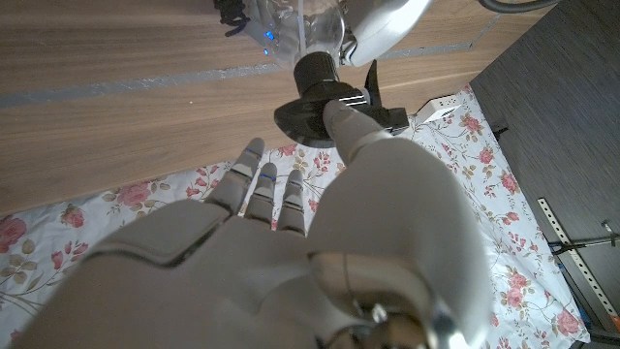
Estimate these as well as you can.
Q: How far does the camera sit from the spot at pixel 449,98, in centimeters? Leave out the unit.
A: 77.5
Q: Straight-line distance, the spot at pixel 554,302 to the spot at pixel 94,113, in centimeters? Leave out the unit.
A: 124.6
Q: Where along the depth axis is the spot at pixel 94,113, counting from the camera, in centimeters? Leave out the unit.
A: 30.1
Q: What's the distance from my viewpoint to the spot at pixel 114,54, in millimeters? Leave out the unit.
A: 250
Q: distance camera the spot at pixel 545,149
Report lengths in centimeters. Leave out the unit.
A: 153.3
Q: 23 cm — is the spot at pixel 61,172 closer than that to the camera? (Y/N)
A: N.
